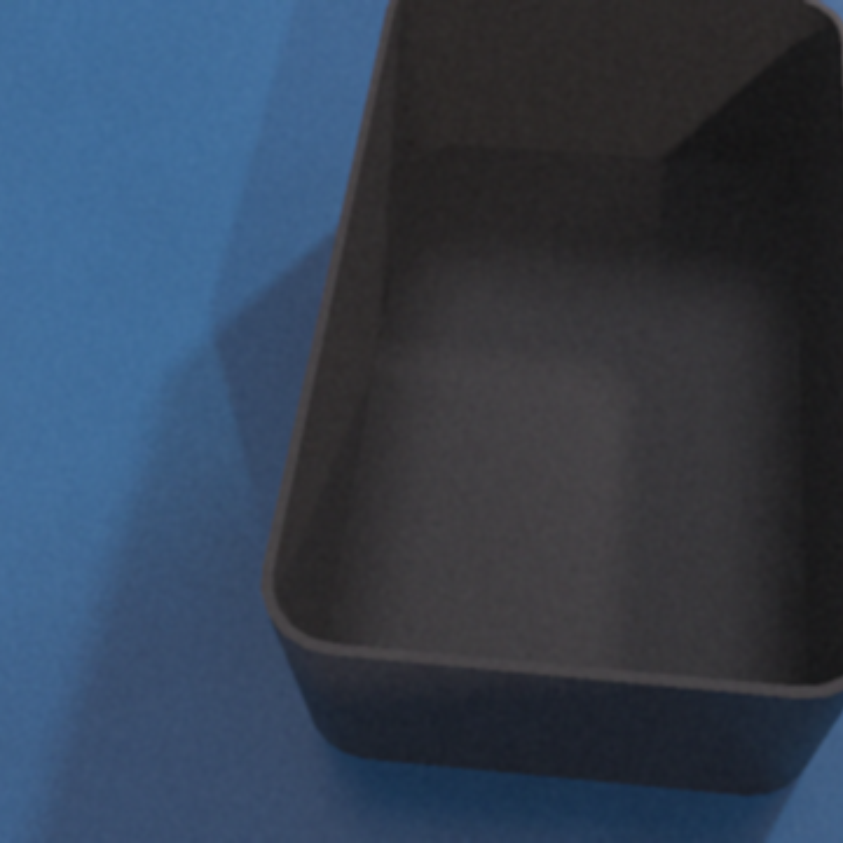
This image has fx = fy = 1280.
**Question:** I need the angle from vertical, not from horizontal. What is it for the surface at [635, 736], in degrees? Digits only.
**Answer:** 0

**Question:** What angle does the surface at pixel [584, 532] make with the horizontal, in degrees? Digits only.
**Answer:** 0

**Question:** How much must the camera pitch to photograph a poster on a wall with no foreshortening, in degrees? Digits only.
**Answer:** 58

